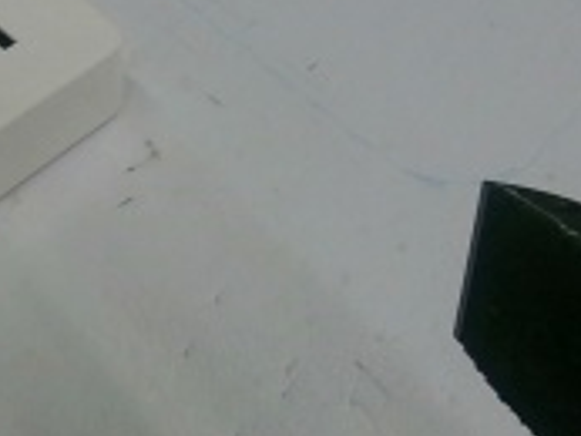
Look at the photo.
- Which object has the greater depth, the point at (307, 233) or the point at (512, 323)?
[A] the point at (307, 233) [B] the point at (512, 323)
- [A]
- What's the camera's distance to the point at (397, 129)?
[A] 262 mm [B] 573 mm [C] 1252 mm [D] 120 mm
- [A]
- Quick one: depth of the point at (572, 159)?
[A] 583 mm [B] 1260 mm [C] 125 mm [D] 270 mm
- [D]
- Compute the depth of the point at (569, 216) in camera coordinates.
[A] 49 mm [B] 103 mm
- [B]
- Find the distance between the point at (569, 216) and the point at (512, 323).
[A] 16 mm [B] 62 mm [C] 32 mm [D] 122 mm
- [A]
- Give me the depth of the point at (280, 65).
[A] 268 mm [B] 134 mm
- [A]
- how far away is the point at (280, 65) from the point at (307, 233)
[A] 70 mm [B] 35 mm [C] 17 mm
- [A]
